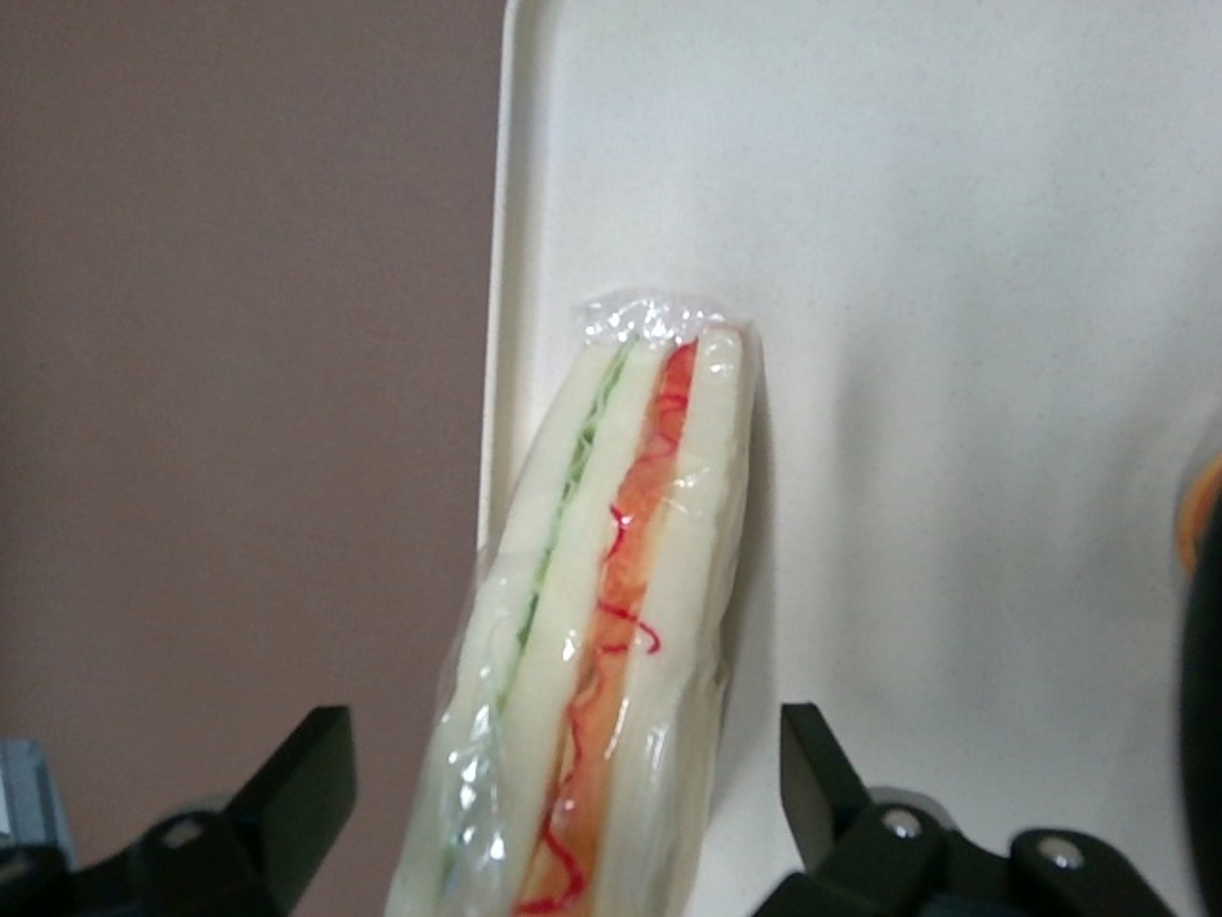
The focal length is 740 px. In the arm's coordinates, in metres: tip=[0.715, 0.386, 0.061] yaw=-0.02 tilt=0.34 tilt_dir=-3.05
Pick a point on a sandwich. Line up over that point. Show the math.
Sandwich: pixel (611, 633)
Where the gripper would land: (573, 712)
Error right in the image: about 0.009 m
Error up in the image: about 0.018 m
Image right, in the arm's axes = (cos(yaw), sin(yaw)) = (cos(-0.02), sin(-0.02)) = (1.000, -0.020)
Image up, in the arm's axes = (-sin(yaw), cos(yaw)) = (0.020, 1.000)
Move = error right * image right + error up * image up = 0.009 * (1.000, -0.020) + 0.018 * (0.020, 1.000) = (0.009, 0.018) m
Target = tip + move = (0.715, 0.386) + (0.009, 0.018) = (0.724, 0.404) m
Length of the move = sqrt(0.009^2 + 0.018^2) = 0.02012 m
Lined up already (within 0.02 m)? 0.02012 >= 0.02, so no
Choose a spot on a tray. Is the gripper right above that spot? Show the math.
Tray: pixel (955, 287)
Where the gripper would land: (573, 712)
Error right in the image: about 0.075 m
Error up in the image: about 0.089 m
Image right, in the arm's axes = (cos(yaw), sin(yaw)) = (cos(-0.02), sin(-0.02)) = (1.000, -0.020)
Image up, in the arm's axes = (-sin(yaw), cos(yaw)) = (0.020, 1.000)
Move = error right * image right + error up * image up = 0.075 * (1.000, -0.020) + 0.089 * (0.020, 1.000) = (0.077, 0.087) m
Target = tip + move = (0.715, 0.386) + (0.077, 0.087) = (0.792, 0.473) m
Length of the move = sqrt(0.077^2 + 0.087^2) = 0.116 m
Lined up (within 0.02 m)? 0.116 >= 0.02, so no
